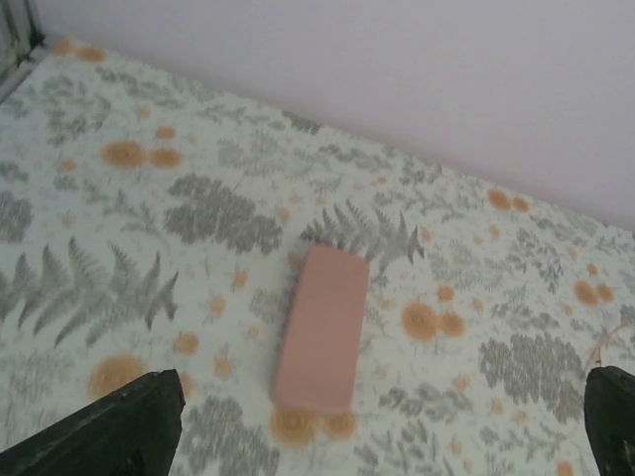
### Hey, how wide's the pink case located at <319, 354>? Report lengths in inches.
2.7 in

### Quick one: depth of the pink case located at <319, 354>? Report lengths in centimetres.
38.0 cm

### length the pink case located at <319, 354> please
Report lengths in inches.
6.3 in

